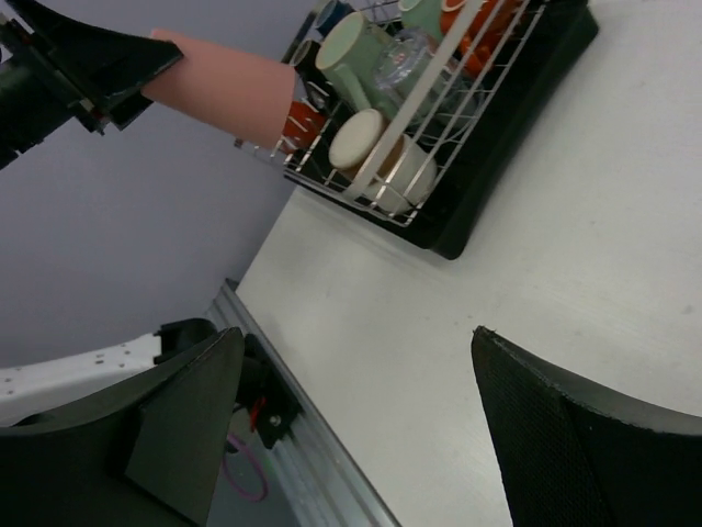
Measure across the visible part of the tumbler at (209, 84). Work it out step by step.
True size ≈ 10.9 cm
Opposite edges: (166, 70), (287, 110)
Size in the image = sqrt((287 - 166)^2 + (110 - 70)^2) = 127 px
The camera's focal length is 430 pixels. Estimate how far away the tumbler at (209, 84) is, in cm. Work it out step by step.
Depth = focal length * true size / size in the image = 430 * 10.9 / 127 = 36.9 cm
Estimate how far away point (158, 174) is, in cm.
71.1
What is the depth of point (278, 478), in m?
0.510
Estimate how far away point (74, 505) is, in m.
0.062
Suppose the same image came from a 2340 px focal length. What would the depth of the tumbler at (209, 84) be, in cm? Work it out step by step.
Depth = focal length * true size / size in the image = 2340 * 10.9 / 127 = 200.8 cm
